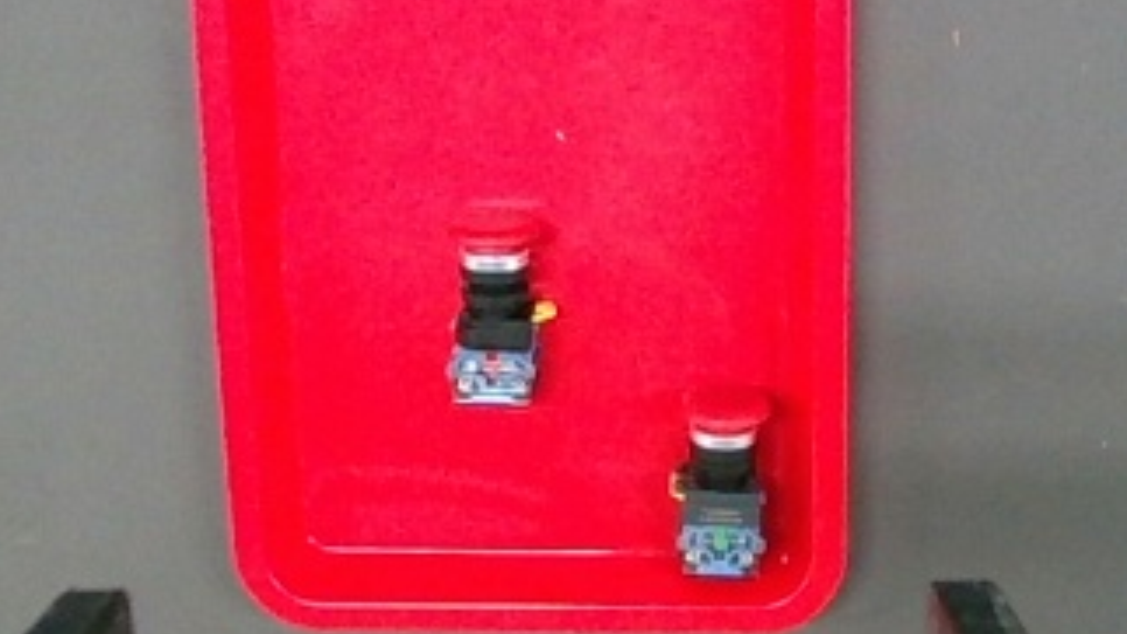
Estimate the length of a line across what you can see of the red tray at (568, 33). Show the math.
Physical size: about 26.9 cm
Edge pixels: (211, 236), (848, 236)
Apparent size = 848 - 211 = 637 px
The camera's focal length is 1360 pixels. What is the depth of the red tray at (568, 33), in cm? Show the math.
Depth = focal length * physical size / apparent size = 1360 * 26.9 / 637 = 57.4 cm
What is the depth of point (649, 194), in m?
0.58
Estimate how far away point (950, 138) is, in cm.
57.1
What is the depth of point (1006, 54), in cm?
56.4
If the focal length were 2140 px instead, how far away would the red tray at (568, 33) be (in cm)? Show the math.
Depth = focal length * physical size / apparent size = 2140 * 26.9 / 637 = 90.4 cm
